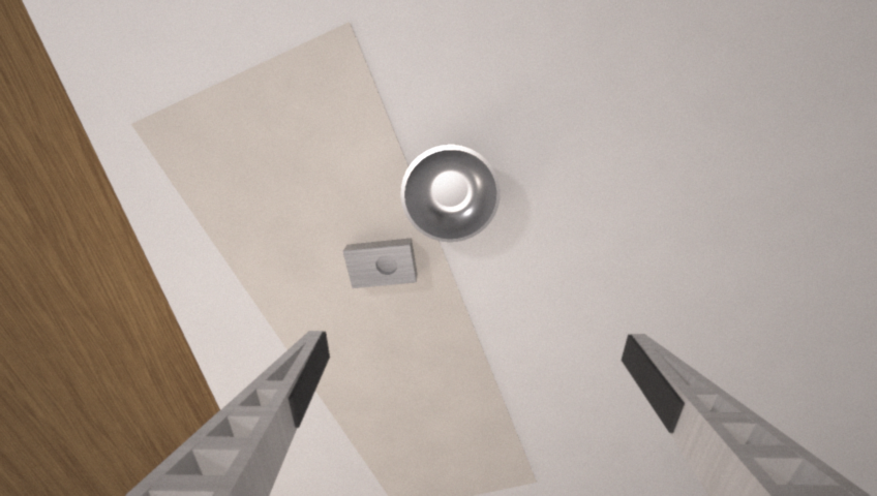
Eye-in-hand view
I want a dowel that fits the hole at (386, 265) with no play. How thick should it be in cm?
2.1
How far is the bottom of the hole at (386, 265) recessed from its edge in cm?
0.6
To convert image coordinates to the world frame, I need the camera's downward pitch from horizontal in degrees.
66
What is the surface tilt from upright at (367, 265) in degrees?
90
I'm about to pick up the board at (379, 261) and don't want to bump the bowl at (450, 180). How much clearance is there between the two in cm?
2.2
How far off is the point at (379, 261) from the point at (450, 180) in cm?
10.4
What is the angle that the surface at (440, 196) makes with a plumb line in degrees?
90
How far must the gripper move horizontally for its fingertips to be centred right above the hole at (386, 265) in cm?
9.3
